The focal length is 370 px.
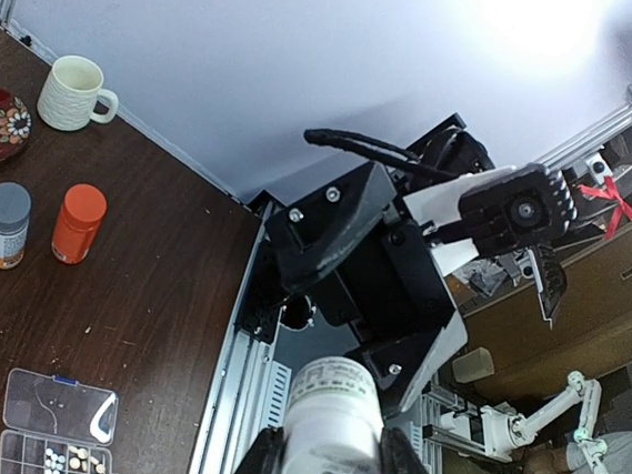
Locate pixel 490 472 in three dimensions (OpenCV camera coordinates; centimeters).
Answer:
(50.3, 67.9, 85.2)

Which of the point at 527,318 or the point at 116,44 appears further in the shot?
the point at 527,318

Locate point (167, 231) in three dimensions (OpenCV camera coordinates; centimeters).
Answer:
(-23.6, -1.0, 56.2)

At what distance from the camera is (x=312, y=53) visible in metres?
0.564

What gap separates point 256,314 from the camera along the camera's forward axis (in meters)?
0.589

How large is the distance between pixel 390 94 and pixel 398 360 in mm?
523

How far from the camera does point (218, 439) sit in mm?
438

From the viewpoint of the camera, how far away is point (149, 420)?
0.391 metres

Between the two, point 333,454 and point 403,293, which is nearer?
point 333,454

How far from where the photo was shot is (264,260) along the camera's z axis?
658 millimetres

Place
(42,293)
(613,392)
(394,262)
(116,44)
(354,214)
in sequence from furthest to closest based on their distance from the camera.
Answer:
(613,392) > (116,44) > (42,293) > (394,262) > (354,214)

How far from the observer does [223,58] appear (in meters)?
0.581

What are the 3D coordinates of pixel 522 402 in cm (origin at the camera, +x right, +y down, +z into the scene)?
(168.8, 134.2, 252.8)

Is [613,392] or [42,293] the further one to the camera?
[613,392]

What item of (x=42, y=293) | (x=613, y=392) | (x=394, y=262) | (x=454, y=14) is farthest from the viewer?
(x=613, y=392)

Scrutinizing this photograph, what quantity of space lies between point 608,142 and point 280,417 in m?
0.774

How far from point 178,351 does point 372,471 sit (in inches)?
17.98

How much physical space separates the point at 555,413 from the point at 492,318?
2.143 m

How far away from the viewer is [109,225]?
491 mm

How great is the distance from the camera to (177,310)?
1.652 ft

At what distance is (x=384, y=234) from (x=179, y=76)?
0.582 m

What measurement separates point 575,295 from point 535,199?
283.4 centimetres

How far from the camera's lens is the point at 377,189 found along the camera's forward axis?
0.162 metres
